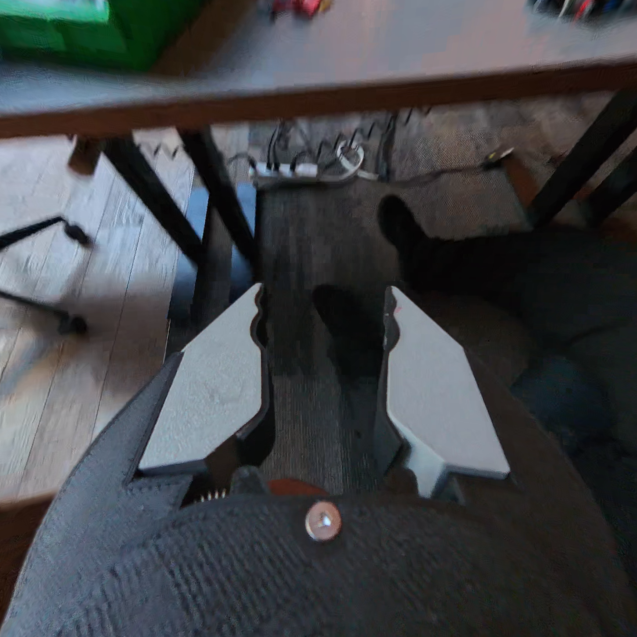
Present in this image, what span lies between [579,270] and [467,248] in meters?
0.179

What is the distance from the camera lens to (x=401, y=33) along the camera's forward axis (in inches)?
12.27

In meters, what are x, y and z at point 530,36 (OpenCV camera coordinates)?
(0.220, -0.292, 0.295)

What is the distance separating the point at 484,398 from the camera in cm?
7.6

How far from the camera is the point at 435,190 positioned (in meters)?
1.122

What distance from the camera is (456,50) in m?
0.293

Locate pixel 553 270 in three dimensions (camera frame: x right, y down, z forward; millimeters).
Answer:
(294, -60, 359)

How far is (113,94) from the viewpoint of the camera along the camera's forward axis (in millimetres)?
294

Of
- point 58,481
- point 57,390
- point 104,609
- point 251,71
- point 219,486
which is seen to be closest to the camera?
point 104,609

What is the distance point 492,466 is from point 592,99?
77.50 inches

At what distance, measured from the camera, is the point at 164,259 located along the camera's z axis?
3.510 feet

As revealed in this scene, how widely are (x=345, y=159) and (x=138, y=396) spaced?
1326mm

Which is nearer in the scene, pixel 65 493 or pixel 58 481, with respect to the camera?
pixel 65 493

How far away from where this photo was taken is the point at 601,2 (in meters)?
0.297

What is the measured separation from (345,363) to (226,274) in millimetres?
514

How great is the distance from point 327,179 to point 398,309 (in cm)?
117.5

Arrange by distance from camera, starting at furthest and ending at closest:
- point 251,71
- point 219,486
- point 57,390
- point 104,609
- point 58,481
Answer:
point 57,390
point 58,481
point 251,71
point 219,486
point 104,609

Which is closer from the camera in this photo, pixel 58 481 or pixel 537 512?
pixel 537 512

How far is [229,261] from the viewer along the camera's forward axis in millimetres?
1050

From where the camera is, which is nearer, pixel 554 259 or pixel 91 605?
pixel 91 605

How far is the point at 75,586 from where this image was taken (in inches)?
1.87

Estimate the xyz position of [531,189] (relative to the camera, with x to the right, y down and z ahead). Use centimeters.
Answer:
(79.7, -48.3, 107.0)

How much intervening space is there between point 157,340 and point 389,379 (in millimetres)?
1013
